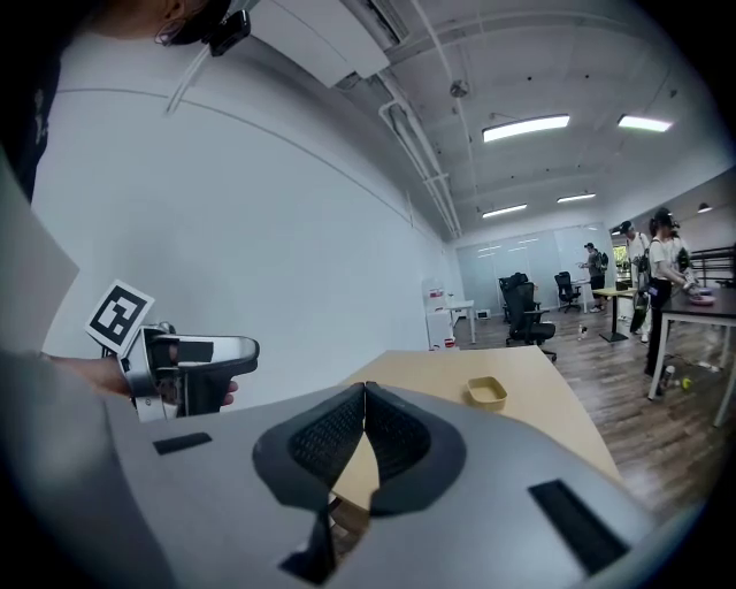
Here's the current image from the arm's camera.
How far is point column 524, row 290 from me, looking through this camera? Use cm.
Roughly 214.9 cm from the viewpoint.

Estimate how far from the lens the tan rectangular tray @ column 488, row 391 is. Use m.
Close to 0.500 m.

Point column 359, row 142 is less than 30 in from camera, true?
No.

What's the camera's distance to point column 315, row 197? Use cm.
Close to 85.9 cm.

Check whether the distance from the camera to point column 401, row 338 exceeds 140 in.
No.

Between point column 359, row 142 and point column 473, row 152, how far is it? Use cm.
roughly 256.1 cm

